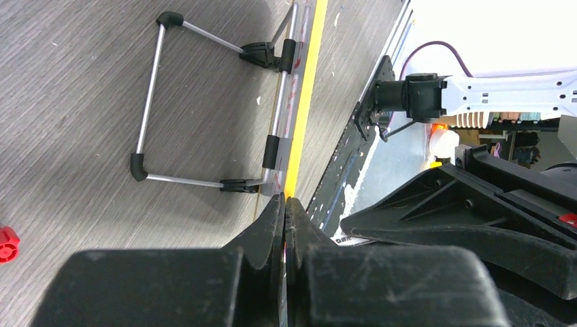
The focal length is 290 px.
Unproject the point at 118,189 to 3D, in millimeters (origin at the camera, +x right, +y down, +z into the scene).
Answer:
(-148, 21, 255)

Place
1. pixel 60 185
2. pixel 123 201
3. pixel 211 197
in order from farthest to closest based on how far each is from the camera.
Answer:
pixel 211 197, pixel 123 201, pixel 60 185

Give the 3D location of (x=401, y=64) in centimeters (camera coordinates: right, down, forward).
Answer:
(28.2, -25.2, 73.0)

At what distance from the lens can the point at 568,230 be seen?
0.126 metres

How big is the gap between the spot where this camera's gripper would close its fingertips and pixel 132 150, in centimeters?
17.9

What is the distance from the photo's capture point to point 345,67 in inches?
20.80

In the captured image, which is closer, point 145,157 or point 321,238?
point 321,238

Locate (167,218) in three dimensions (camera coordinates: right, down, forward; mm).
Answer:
(-120, 53, 293)

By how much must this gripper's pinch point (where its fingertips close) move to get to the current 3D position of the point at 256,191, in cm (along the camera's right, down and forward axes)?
(-3.7, 1.5, 21.9)

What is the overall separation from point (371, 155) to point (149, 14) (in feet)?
1.664

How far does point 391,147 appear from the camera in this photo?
2.403ft

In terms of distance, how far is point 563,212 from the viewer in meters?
0.136

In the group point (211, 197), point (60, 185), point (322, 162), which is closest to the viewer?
point (60, 185)

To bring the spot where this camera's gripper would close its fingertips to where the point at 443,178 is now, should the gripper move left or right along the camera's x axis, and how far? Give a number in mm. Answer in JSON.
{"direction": "right", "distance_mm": 106}

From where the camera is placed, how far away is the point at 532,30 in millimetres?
669

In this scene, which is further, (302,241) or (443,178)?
(443,178)

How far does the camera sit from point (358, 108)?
578 millimetres

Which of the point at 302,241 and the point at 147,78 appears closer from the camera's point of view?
the point at 302,241

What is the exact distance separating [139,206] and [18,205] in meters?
0.085

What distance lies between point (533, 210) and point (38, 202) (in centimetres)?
31.1

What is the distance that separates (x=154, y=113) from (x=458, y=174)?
0.833ft

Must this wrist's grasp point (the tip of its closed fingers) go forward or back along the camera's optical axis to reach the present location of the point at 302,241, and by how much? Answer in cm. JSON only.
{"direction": "back", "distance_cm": 6.3}

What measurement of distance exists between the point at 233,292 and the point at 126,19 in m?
0.283

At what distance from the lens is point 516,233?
133 millimetres

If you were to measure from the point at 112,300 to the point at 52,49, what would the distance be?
25.5 centimetres

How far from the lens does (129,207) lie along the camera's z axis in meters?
0.264

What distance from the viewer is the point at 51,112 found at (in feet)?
0.701
